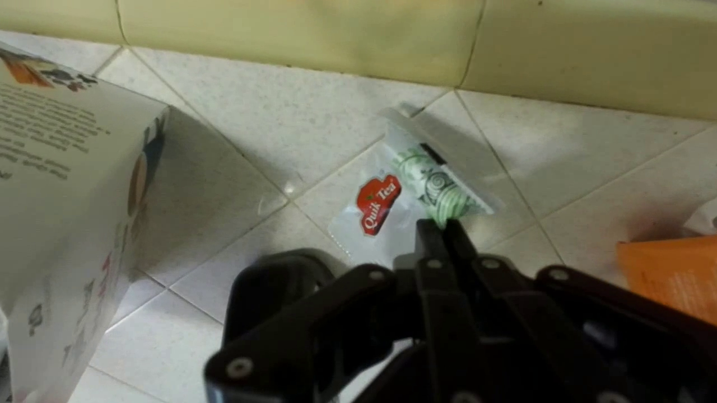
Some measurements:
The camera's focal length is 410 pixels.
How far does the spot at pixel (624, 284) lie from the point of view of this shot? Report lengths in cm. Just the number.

30.0

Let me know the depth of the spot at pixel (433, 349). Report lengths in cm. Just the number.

8.3

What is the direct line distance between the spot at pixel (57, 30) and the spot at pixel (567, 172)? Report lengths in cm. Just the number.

26.6

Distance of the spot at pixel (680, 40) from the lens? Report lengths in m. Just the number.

0.199

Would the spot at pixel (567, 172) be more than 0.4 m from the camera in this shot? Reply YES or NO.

NO

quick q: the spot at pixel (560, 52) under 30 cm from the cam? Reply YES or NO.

YES

